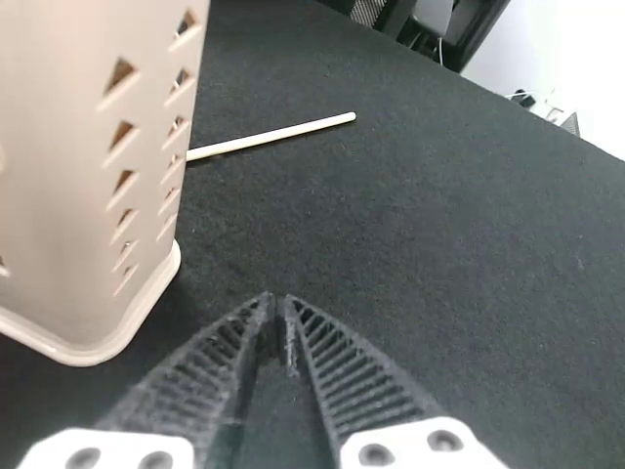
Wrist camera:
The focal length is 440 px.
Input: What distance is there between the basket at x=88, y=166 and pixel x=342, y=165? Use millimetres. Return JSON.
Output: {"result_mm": 195}
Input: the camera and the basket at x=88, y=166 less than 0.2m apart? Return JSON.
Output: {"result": true}
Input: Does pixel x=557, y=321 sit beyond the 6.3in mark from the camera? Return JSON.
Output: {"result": true}
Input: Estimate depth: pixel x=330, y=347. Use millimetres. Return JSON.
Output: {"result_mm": 106}
